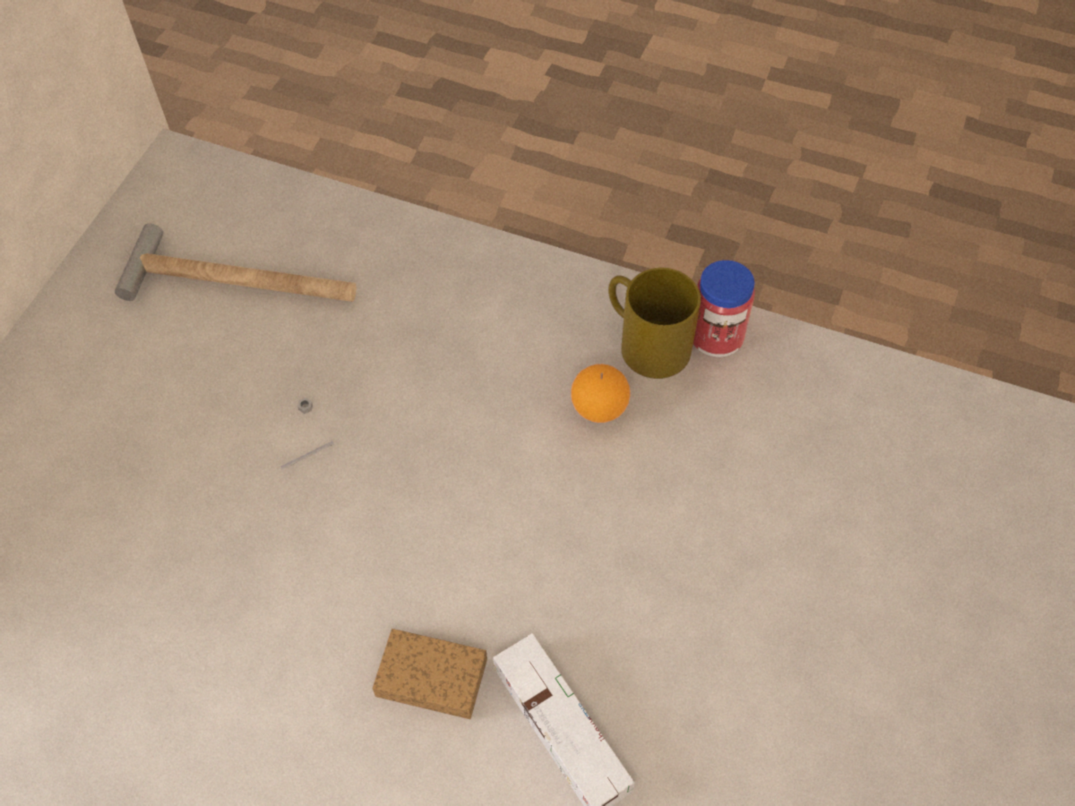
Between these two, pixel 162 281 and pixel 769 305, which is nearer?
pixel 162 281

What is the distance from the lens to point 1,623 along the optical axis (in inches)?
53.63

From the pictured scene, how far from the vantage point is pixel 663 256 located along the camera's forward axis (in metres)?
2.79

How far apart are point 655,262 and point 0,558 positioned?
5.591 ft

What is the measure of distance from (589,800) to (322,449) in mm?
526

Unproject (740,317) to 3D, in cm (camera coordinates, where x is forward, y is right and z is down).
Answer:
(147.2, 24.3, -10.3)

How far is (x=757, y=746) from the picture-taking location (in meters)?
1.28

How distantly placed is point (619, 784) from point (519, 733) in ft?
0.41

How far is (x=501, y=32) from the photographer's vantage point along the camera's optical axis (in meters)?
3.18

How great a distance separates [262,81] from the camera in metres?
3.09

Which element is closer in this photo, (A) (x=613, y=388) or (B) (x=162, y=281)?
(A) (x=613, y=388)

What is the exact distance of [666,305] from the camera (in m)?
1.54

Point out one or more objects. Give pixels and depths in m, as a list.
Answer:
- mug (658,307): 1.544 m
- hammer (219,273): 1.590 m

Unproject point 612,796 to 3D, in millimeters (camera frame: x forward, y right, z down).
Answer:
(1220, 74, 392)

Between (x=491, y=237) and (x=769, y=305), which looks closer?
(x=491, y=237)

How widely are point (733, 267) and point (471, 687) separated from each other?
581 millimetres

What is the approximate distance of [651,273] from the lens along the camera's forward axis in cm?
148.3

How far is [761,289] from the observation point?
2.73 metres
